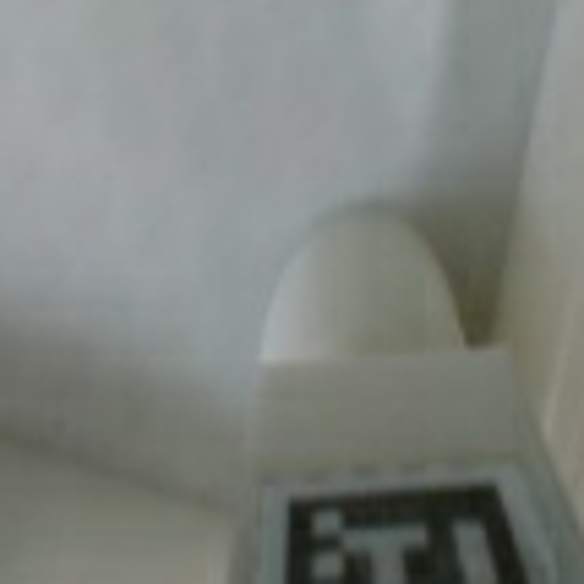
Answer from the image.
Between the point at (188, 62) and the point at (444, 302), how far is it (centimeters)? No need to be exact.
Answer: About 4 cm.
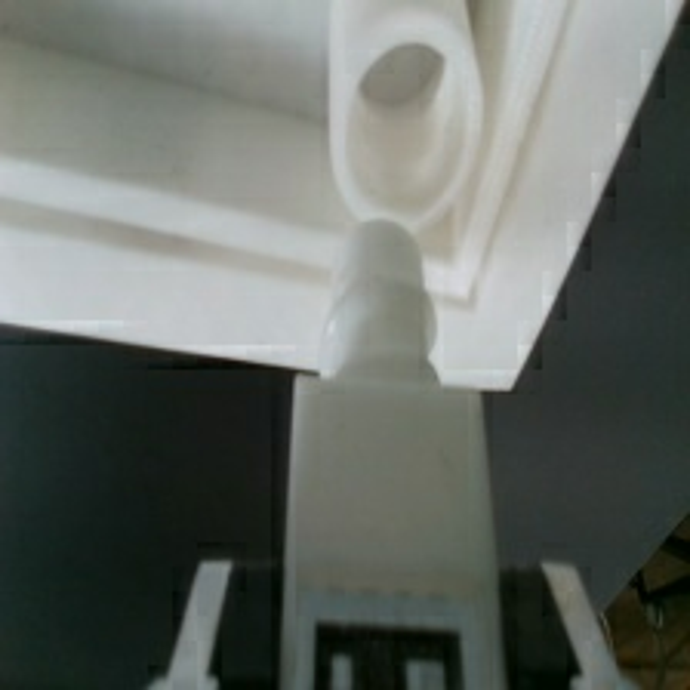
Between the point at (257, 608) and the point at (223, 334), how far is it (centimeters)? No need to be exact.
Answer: About 6 cm.
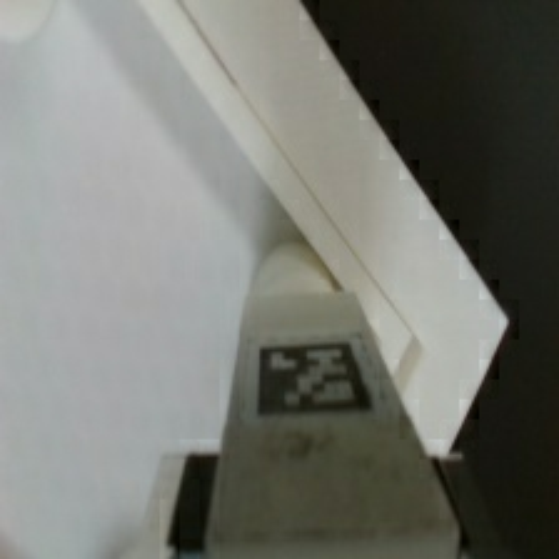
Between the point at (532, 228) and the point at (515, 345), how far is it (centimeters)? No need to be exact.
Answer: About 3 cm.
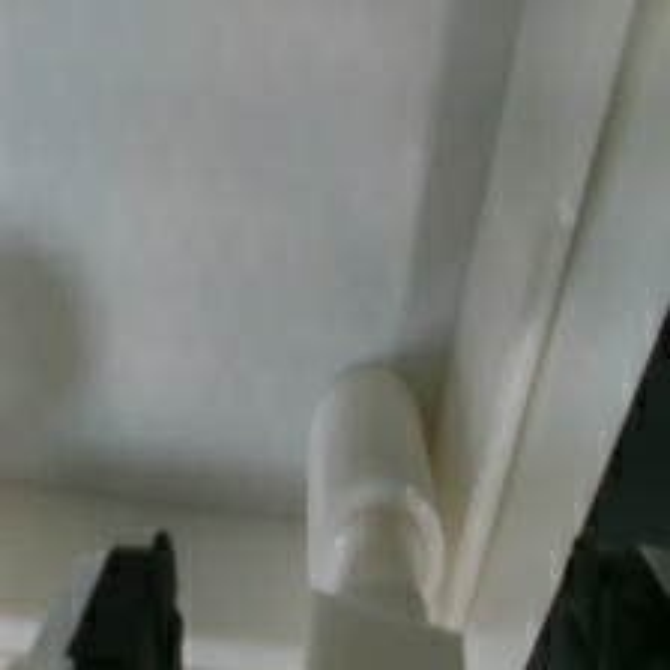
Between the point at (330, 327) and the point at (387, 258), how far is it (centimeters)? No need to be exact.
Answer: About 2 cm.
